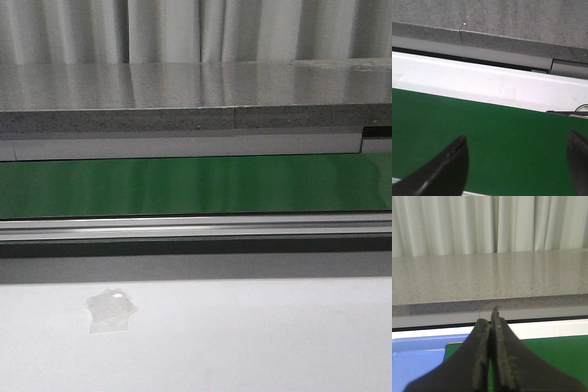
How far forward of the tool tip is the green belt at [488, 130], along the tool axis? 7.0 in.
